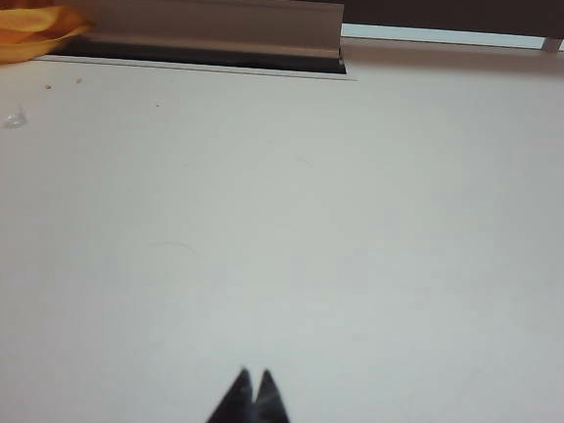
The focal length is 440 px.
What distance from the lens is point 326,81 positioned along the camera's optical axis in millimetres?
512

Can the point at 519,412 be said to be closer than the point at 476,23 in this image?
Yes

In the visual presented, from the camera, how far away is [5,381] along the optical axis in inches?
8.42

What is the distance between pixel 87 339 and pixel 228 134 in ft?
0.738

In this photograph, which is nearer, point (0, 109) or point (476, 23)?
point (0, 109)

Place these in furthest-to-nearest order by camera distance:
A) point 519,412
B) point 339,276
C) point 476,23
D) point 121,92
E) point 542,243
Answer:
point 476,23
point 121,92
point 542,243
point 339,276
point 519,412

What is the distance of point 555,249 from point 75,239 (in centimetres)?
32.2

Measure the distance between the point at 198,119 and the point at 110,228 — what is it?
16.3cm

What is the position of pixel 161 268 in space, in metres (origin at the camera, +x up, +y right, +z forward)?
(-0.035, -0.074, 0.274)

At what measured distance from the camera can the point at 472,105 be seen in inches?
19.02

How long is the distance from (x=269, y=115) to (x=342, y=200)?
147 millimetres

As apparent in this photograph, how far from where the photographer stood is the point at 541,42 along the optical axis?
25.26 inches

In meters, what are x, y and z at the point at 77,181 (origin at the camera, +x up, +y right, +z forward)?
(0.022, -0.152, 0.339)

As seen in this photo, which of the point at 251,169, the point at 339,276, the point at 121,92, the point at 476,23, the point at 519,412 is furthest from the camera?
the point at 476,23

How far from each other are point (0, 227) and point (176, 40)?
382 mm

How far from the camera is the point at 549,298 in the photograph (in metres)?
0.269

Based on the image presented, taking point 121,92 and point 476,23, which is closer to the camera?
point 121,92

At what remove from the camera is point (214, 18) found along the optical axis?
1.920 ft

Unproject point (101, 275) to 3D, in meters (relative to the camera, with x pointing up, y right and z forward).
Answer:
(-0.038, -0.106, 0.268)

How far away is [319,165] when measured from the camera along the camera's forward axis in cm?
37.3

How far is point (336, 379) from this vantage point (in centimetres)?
22.1

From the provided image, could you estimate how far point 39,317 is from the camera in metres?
0.243

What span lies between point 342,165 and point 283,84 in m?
0.170
